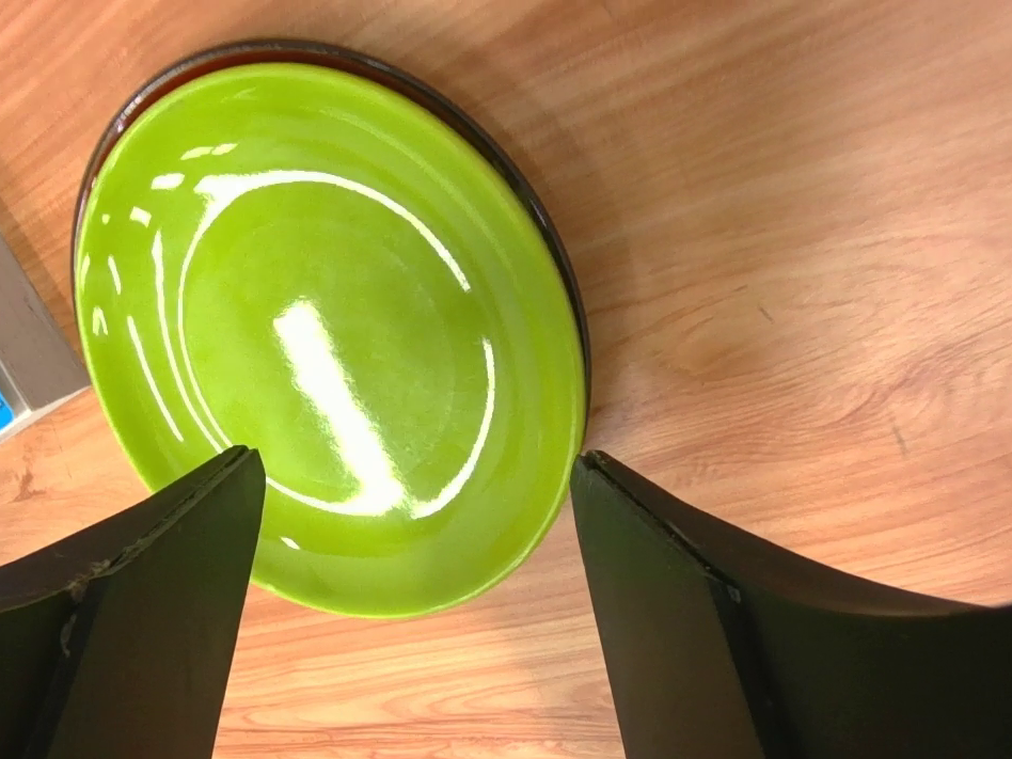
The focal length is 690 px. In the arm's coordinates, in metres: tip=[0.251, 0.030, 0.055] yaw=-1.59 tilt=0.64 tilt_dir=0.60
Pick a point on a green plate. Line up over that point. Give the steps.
Green plate: pixel (326, 316)
Spot straight below the gripper: (464, 405)
Error right in the image ≈ -0.040 m
Error up in the image ≈ 0.019 m
Image right, in the arm's axes = (cos(yaw), sin(yaw)) = (cos(-1.59), sin(-1.59)) = (-0.019, -1.000)
Image up, in the arm's axes = (-sin(yaw), cos(yaw)) = (1.000, -0.019)
Move = error right × image right + error up × image up = -0.040 × (-0.019, -1.000) + 0.019 × (1.000, -0.019) = (0.020, 0.040) m
New position = tip + move = (0.251, 0.030) + (0.020, 0.040) = (0.271, 0.070) m
Distance to move = √(0.020² + 0.040²) = 0.045 m
Lined up to begin with (within 0.02 m)? 0.045 ≥ 0.02, so no
